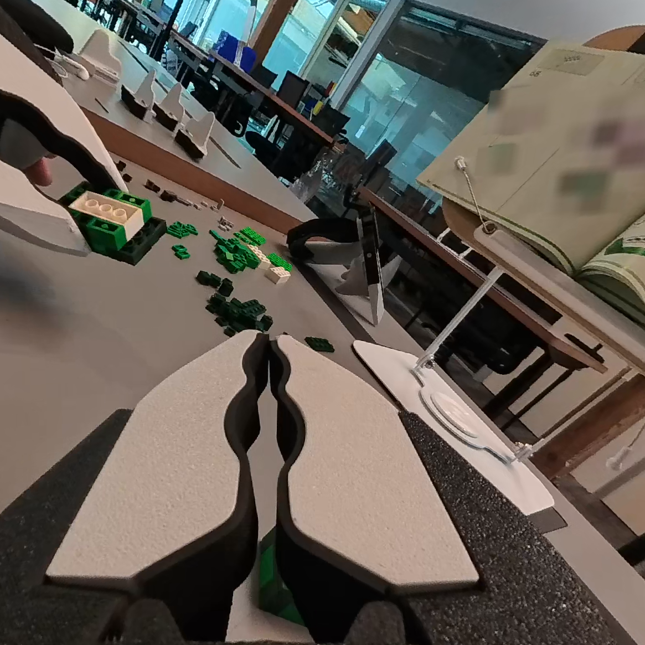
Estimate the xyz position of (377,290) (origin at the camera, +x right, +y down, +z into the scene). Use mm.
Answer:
(64, -34, 590)

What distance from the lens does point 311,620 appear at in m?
0.165

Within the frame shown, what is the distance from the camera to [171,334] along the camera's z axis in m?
0.282

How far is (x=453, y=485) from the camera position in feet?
0.259

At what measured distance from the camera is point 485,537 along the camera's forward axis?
0.229ft

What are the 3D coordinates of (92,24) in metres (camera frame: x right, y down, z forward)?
(-0.621, -0.777, 1.208)

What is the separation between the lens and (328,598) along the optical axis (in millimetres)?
66

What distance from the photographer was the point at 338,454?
3.27 inches

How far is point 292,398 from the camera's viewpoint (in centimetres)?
9.7

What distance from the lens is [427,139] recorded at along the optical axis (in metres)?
5.188

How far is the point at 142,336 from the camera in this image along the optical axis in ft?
0.848

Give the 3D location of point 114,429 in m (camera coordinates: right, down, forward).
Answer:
(-0.042, 0.022, 0.083)
